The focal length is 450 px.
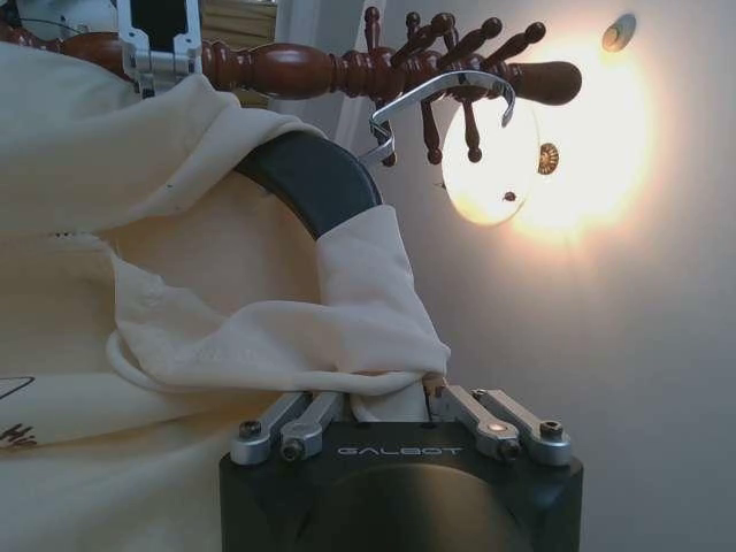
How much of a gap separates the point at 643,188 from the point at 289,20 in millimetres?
3505

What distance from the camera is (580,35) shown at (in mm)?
1800

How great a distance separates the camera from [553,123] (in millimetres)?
1965

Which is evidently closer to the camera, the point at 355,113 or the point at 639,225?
the point at 639,225

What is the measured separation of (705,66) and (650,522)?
5.496 feet

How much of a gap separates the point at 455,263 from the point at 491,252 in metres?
0.324

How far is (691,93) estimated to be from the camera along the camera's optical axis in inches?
57.68

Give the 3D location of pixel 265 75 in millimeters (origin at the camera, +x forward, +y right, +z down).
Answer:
(671, -147, -305)

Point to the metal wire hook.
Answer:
[427,90]

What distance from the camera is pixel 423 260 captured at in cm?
303.8

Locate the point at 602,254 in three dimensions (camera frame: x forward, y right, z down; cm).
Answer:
(182.4, 96.9, -9.9)

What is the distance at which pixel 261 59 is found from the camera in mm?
664

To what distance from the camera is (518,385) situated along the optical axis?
7.710 ft

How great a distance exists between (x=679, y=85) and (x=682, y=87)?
0.055 ft

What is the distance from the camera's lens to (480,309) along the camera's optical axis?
100.80 inches

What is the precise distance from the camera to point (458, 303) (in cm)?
273.6

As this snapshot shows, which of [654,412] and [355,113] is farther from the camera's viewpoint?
[355,113]

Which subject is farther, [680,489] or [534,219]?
[534,219]
